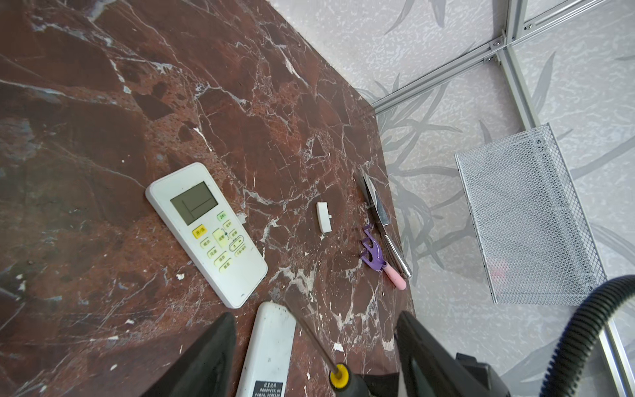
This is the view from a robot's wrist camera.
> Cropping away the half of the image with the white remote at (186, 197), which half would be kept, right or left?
right
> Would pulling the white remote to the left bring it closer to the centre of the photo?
no
